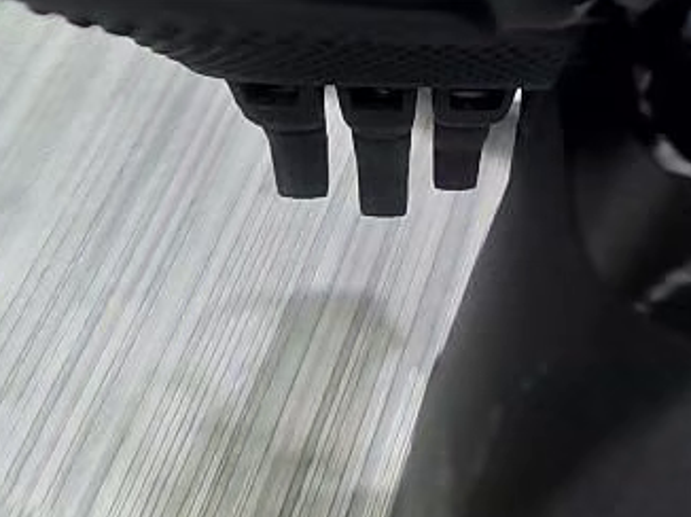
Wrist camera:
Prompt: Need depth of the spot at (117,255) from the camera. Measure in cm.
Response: 60 cm

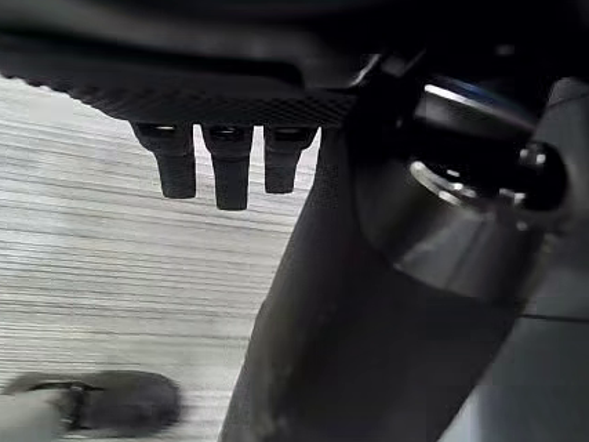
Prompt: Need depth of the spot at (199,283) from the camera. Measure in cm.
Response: 53 cm

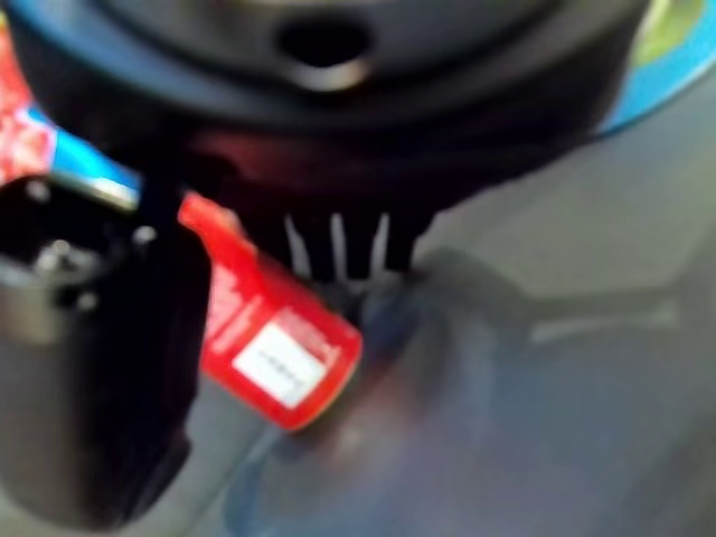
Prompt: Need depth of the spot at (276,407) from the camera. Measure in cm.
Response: 11 cm

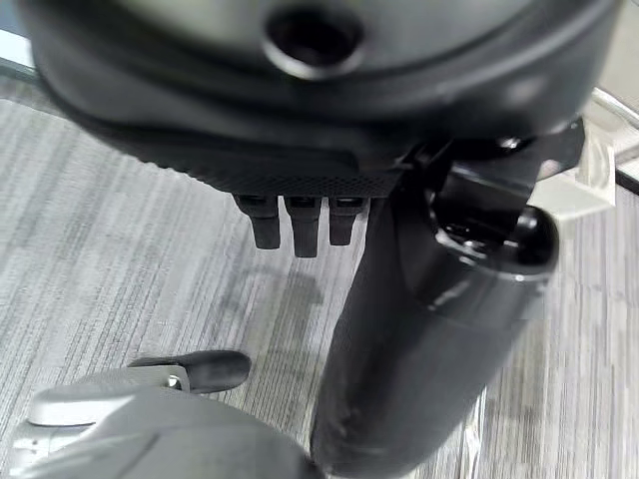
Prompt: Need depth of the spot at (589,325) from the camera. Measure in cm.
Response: 81 cm

